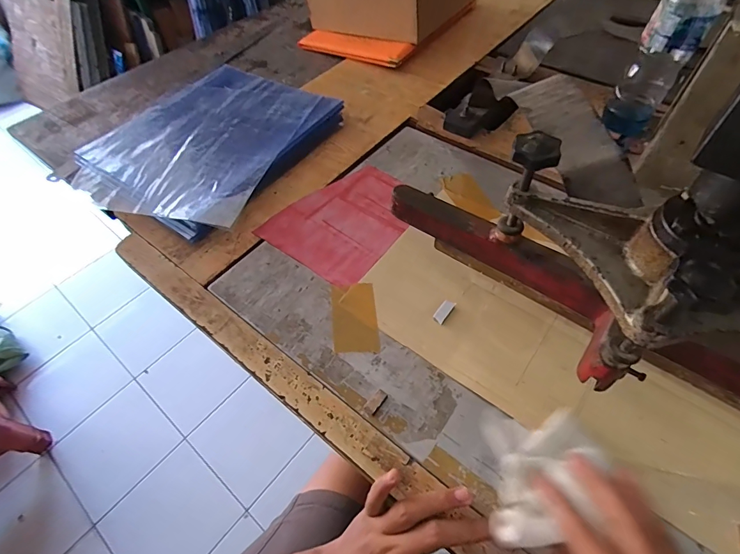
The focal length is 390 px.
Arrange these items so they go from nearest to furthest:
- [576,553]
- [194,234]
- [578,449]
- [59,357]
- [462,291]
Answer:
1. [576,553]
2. [578,449]
3. [462,291]
4. [194,234]
5. [59,357]

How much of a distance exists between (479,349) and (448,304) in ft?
0.189

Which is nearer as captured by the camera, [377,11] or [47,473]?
[377,11]

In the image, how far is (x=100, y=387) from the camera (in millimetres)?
1347

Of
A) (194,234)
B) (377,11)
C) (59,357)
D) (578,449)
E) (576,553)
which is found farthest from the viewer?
(59,357)

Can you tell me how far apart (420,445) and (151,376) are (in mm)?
1320

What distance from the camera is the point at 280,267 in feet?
1.540

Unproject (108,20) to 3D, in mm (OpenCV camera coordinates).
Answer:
(-1460, -1431, 2177)

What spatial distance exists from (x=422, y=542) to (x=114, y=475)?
127.7 cm

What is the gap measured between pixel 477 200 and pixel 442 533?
391mm

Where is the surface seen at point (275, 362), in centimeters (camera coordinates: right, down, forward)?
(-9.7, 8.8, 40.3)

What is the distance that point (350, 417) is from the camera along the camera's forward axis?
0.369 metres

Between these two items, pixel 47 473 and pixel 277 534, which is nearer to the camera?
pixel 277 534

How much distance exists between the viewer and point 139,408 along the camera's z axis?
4.282 feet

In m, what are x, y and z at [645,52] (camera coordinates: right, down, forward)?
(0.365, -0.297, 0.517)

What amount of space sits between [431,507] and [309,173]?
1.476 feet

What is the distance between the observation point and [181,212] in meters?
0.503

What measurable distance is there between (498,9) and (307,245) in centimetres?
77.8

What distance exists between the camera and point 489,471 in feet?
1.092

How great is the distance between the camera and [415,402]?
1.215 ft

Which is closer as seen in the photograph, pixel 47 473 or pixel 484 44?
pixel 484 44

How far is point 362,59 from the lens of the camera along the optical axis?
75.8 centimetres

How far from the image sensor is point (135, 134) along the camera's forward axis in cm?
60.8
